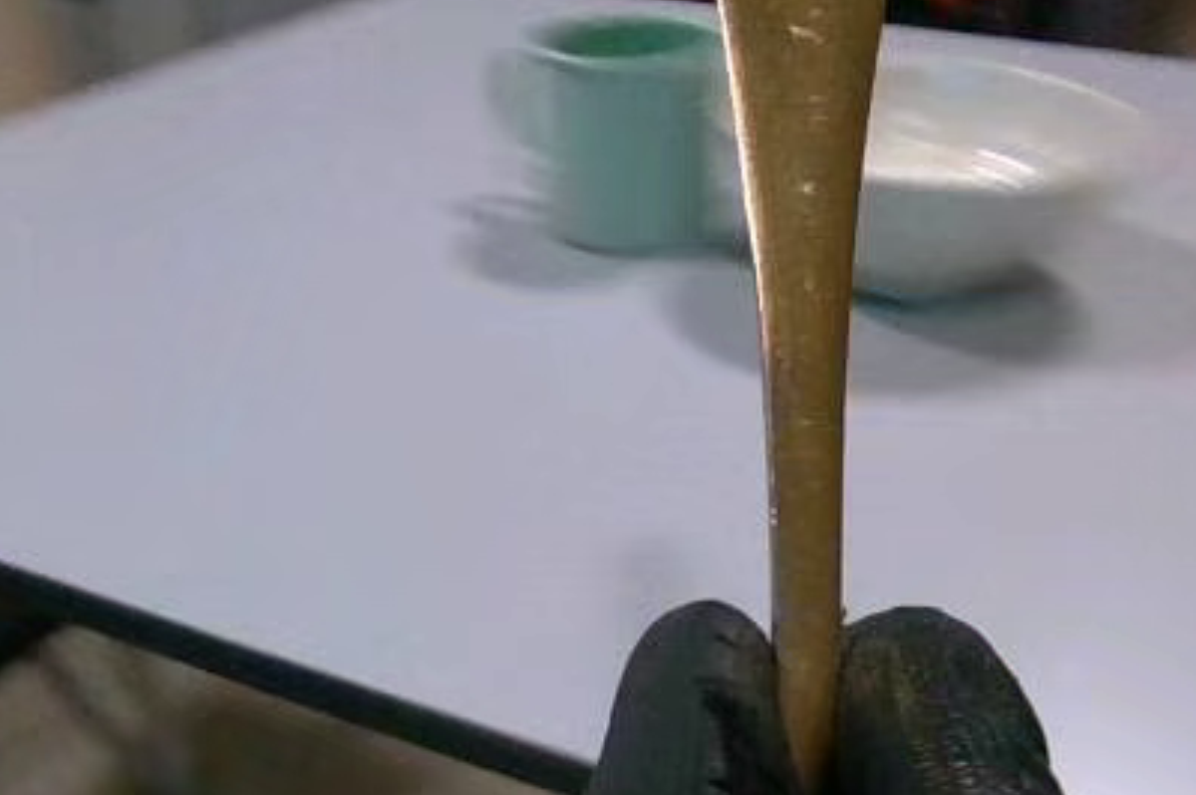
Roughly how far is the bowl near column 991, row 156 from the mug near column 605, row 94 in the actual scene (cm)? 14.9
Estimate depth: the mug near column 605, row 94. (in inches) 16.9
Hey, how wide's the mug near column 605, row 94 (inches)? 2.8
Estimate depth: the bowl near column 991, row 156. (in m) 0.464
